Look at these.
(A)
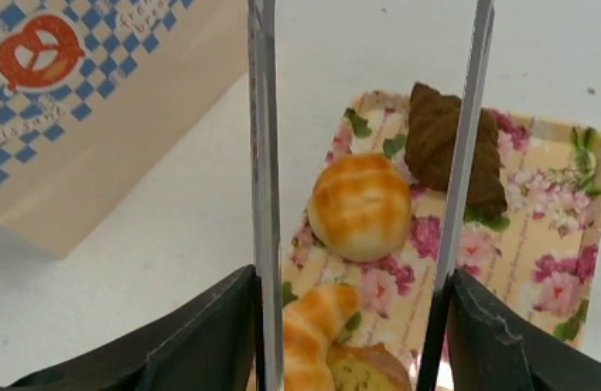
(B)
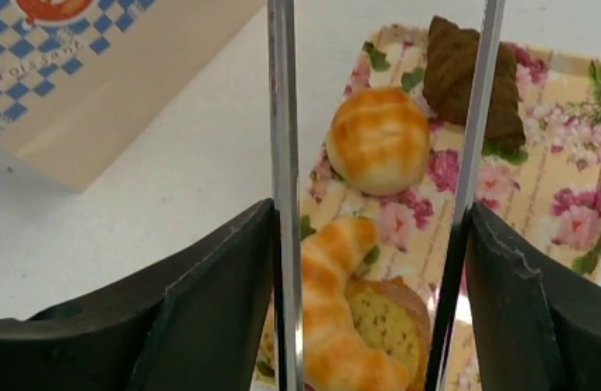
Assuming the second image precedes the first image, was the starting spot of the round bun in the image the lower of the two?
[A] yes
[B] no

B

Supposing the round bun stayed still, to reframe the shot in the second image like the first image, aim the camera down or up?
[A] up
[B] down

A

